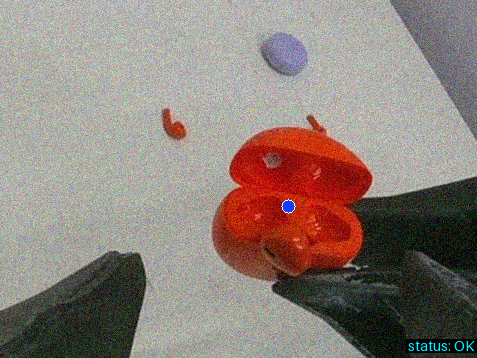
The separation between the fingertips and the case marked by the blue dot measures 3 centimeters.
